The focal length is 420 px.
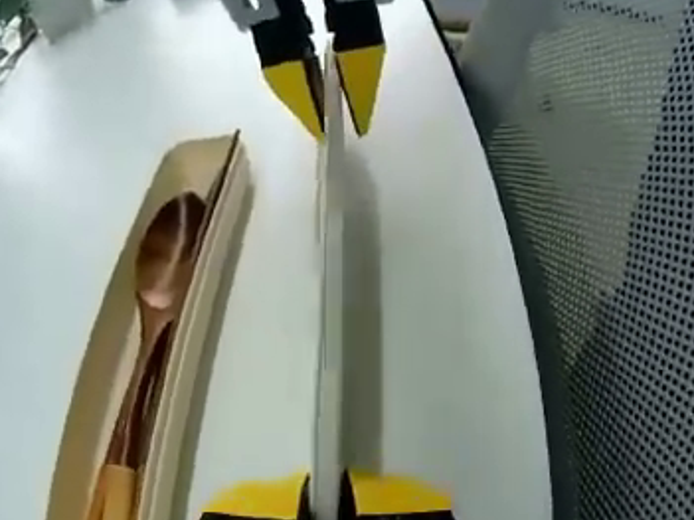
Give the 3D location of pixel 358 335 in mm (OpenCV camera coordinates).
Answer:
(5, 30, 168)

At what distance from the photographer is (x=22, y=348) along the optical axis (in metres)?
0.20

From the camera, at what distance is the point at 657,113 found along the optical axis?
0.12 m

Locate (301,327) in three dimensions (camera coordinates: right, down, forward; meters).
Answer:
(-0.019, 0.028, 0.174)

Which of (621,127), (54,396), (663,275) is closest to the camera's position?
(663,275)

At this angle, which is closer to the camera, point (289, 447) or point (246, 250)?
point (289, 447)

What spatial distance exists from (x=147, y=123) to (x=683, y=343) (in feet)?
1.18

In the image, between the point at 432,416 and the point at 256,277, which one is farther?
the point at 256,277

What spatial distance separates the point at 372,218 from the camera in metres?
0.20

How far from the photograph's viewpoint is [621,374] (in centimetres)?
12.5

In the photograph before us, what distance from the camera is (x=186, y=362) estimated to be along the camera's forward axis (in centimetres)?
15.8

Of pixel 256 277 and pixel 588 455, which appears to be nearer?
pixel 588 455

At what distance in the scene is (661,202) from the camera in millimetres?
118

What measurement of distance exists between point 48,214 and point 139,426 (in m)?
0.21

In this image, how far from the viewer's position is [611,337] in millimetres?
137

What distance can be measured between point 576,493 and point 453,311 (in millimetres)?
93

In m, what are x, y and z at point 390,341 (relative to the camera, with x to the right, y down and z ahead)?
(0.017, 0.032, 0.164)

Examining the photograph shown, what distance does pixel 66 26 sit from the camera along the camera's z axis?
63.8 centimetres

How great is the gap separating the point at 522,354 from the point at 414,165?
114 millimetres

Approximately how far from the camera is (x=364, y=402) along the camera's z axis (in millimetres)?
152

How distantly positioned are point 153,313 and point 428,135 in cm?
17.2

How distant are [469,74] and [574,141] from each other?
0.374ft

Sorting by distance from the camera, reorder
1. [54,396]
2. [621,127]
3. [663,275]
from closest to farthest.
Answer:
[663,275]
[621,127]
[54,396]
